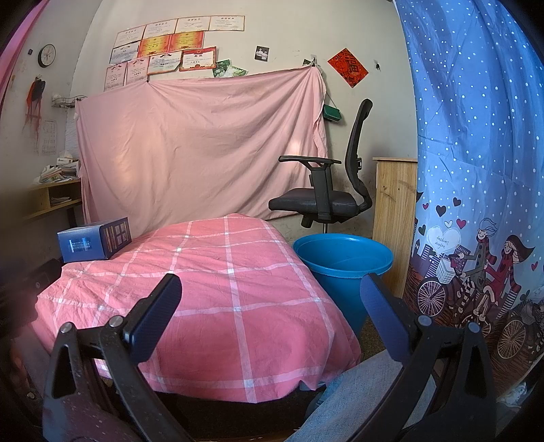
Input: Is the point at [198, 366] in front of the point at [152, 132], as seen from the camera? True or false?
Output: true
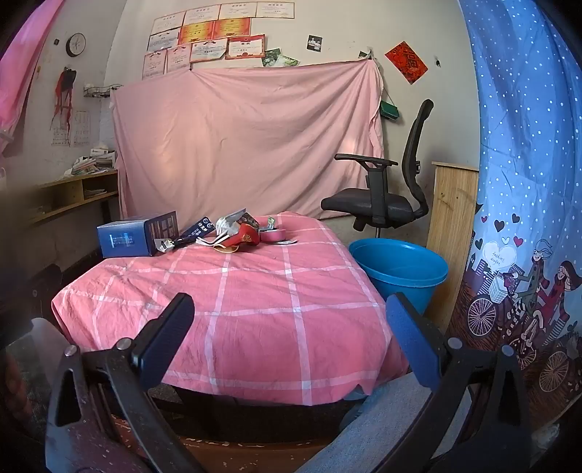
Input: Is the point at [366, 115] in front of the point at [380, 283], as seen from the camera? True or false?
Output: false
